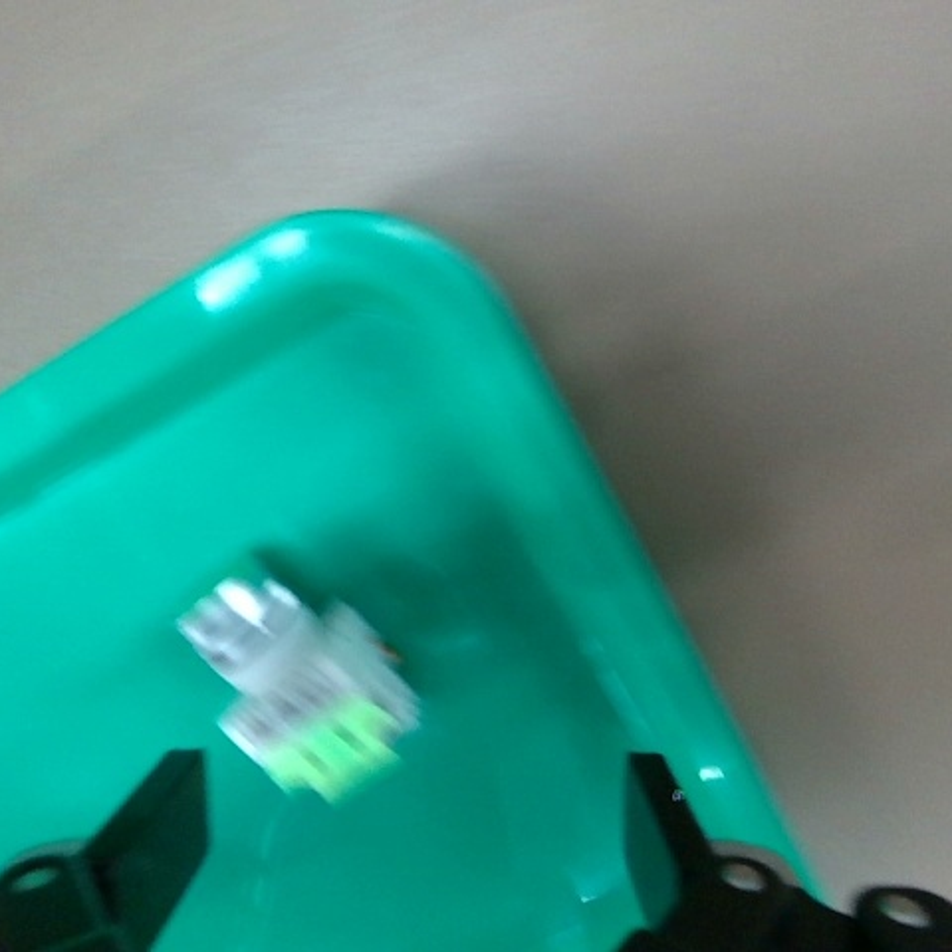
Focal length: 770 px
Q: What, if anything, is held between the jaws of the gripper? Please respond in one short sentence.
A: The gripper is not holding anything.
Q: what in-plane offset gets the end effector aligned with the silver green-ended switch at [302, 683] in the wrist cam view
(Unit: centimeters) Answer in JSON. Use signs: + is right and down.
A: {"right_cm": -3.1, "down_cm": -0.9}
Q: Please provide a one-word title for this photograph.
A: Robotics
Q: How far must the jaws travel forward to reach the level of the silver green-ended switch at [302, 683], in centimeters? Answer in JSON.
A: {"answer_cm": 3.2}
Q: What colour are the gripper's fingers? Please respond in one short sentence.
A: The gripper's fingers are black.
